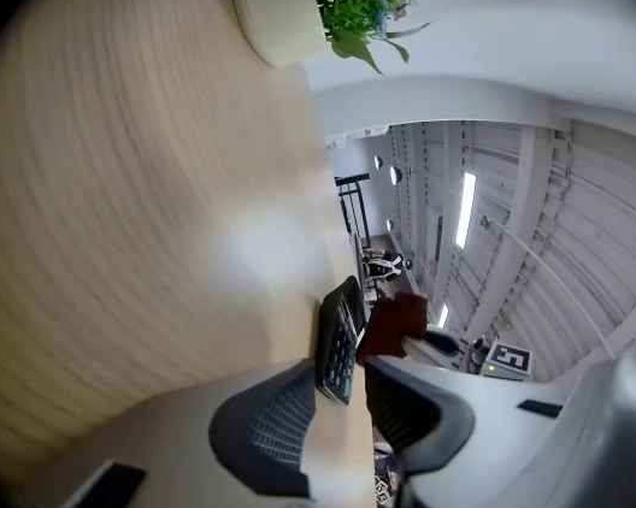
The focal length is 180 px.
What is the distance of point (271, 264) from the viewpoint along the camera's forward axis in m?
0.134

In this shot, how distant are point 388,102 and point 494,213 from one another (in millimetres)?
2514

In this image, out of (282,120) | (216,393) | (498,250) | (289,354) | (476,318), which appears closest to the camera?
(216,393)

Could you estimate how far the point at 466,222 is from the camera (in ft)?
6.991

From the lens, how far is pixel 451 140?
8.004ft

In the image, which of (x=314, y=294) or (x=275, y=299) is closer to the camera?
(x=275, y=299)

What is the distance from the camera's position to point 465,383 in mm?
45

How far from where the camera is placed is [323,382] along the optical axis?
142 millimetres

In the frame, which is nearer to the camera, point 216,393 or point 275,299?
point 216,393

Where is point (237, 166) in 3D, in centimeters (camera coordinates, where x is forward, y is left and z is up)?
(10.8, 5.2, 5.7)

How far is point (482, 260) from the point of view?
241.2cm

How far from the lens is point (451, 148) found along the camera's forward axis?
253.0cm

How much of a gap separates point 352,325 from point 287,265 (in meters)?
0.138

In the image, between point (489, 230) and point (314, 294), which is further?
point (489, 230)

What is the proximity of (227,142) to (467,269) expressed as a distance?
413.9 cm

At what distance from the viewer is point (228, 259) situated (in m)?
0.090

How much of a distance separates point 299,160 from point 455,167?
12.592 ft

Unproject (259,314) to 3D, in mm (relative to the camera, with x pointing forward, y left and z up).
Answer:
(106, 36, -37)

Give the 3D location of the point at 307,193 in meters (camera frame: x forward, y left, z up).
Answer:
(0.266, 0.016, 0.091)

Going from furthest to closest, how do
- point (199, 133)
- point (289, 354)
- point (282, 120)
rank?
1. point (282, 120)
2. point (289, 354)
3. point (199, 133)

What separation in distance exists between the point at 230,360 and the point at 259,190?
0.113 m

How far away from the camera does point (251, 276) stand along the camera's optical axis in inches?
4.19

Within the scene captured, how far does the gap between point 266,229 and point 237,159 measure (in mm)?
53
